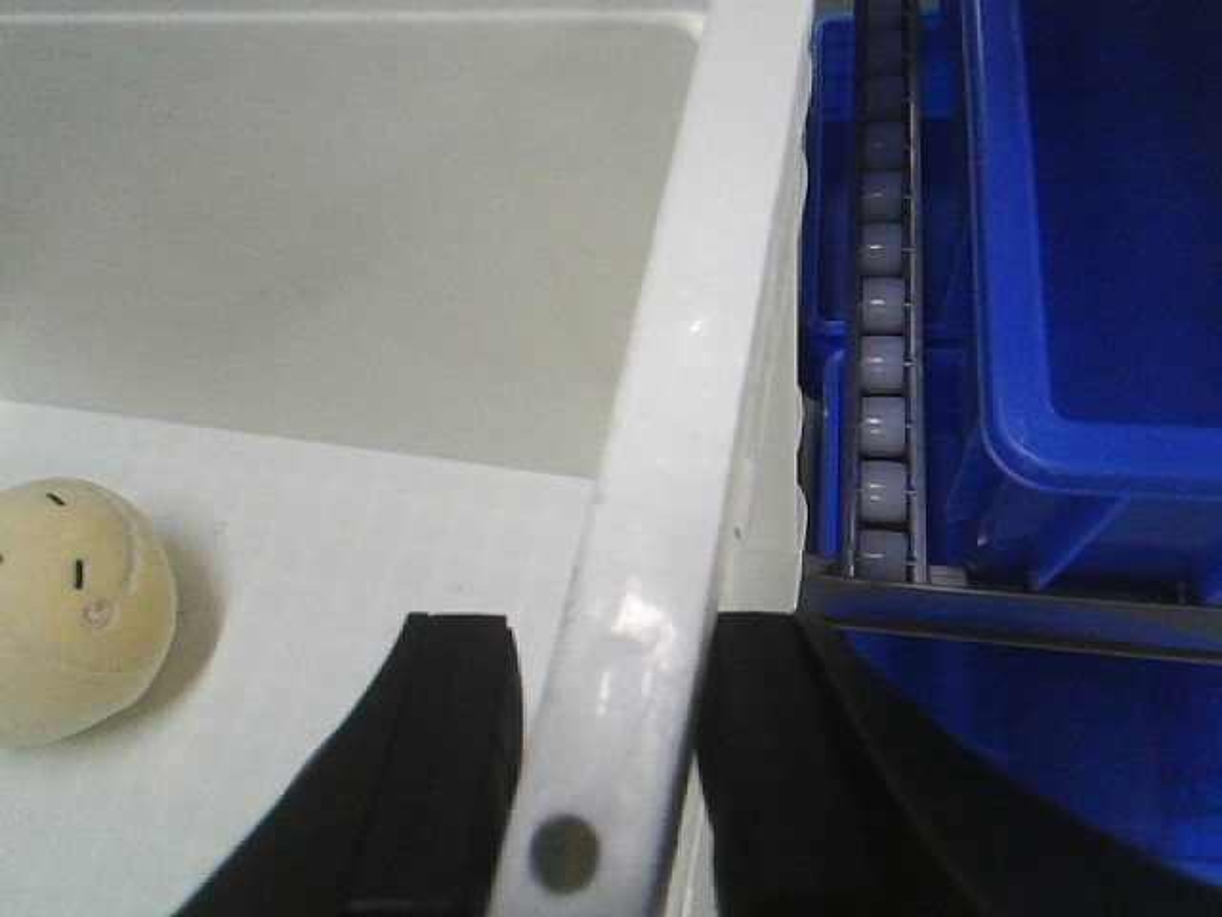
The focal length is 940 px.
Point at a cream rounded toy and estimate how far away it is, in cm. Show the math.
Location: (77, 612)
Edge pixels: (89, 482), (89, 728)
Size in pixels = 728 - 482 = 246 px
True size ≈ 8.5 cm
Distance from the camera = focal length × true size / size in pixels = 940 × 8.5 / 246 = 32.5 cm
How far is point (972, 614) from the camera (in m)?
0.472
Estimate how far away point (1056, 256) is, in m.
0.496
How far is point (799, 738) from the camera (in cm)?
9.0
